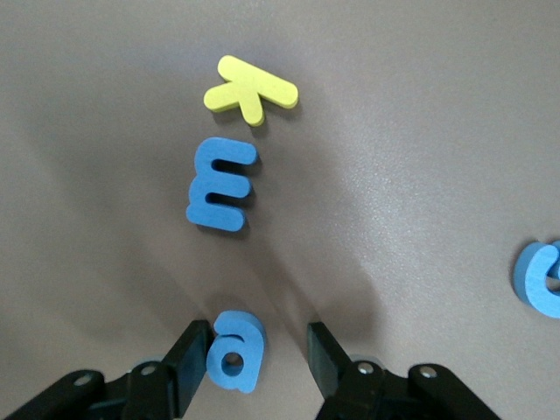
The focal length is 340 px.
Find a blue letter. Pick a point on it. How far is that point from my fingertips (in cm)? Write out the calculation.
Where the fingertips would meet: at (259, 334), depth ≈ 16.4 cm
Blue letter: at (213, 214), depth ≈ 13.8 cm
Forward = object depth − fingertip depth = 13.8 − 16.4 = -2.6 cm
Right of the fingertips ≈ -1.7 cm
Down from the fingertips ≈ -5.8 cm
Straight-line distance = √(forward² + right² + down²) = √((-2.6)² + (-1.7)² + (-5.8)²) = 6.6 cm
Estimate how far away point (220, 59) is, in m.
0.14
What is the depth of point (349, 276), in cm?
14.6
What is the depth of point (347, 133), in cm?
13.9
